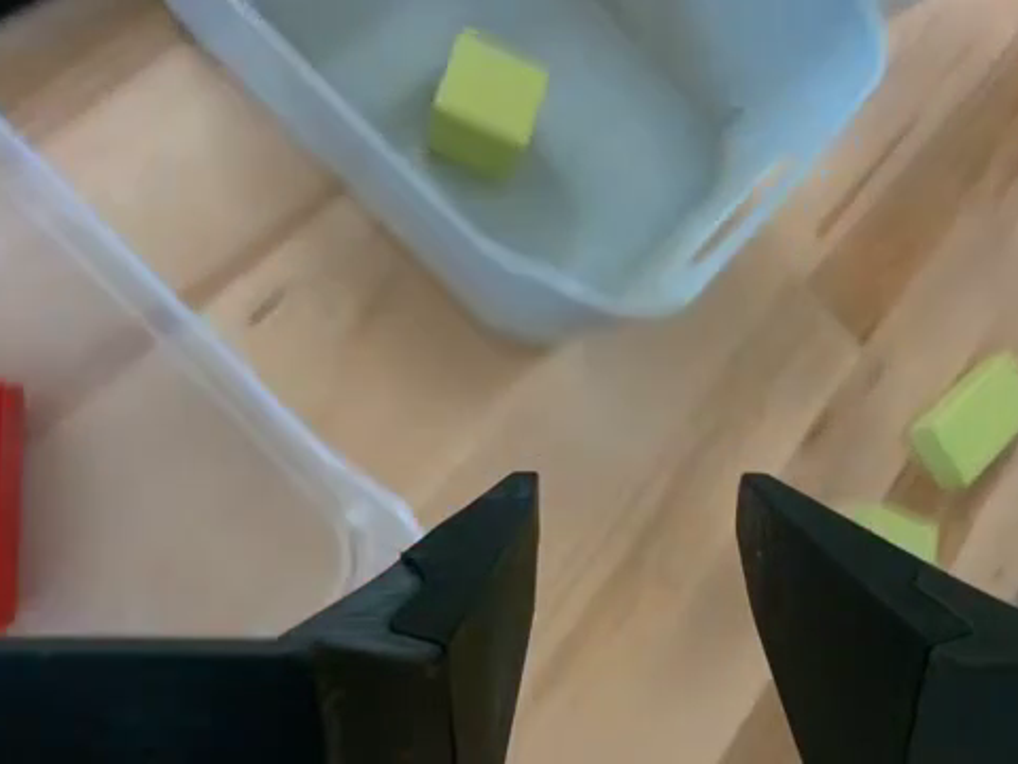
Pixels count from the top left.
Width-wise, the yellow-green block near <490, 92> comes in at 3.0 centimeters.
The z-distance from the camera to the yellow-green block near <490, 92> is 21.5 centimeters.
